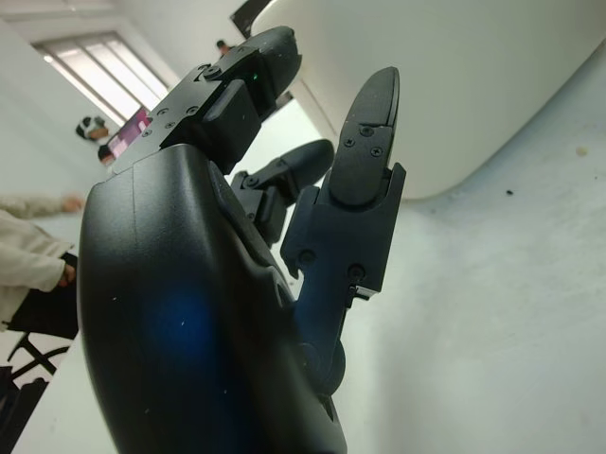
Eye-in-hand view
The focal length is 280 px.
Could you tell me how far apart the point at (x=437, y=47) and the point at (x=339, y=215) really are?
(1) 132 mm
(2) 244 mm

(1)

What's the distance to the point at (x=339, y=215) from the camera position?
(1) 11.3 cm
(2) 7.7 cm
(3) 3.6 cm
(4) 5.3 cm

(2)

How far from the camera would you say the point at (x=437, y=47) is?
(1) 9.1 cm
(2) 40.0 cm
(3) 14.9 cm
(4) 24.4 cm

(3)

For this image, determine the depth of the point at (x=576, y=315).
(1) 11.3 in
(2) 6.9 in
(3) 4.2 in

(3)

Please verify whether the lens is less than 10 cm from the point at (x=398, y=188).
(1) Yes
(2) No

(1)

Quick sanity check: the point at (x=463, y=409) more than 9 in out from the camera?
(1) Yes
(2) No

(2)

